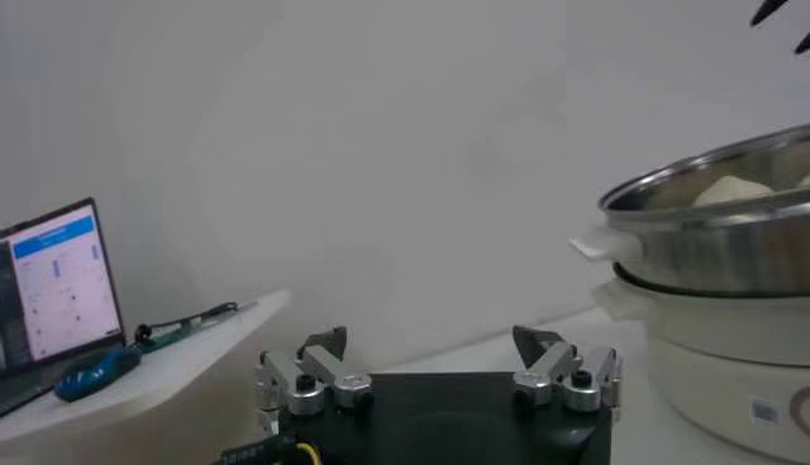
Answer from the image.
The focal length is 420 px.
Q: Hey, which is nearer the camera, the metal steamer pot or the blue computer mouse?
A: The metal steamer pot
